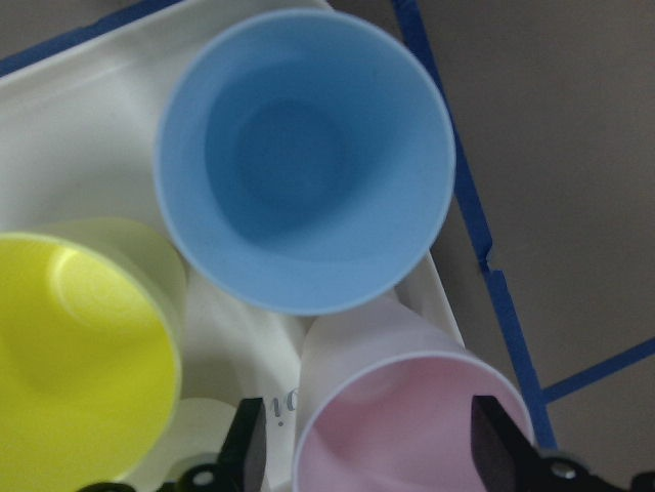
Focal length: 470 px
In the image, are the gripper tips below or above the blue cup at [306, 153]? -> Below
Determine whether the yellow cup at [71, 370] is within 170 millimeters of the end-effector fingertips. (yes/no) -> Yes
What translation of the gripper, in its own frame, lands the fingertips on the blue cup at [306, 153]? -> Left by 22 millimeters, up by 92 millimeters, forward by 43 millimeters
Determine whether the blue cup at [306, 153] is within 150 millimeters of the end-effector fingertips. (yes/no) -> Yes
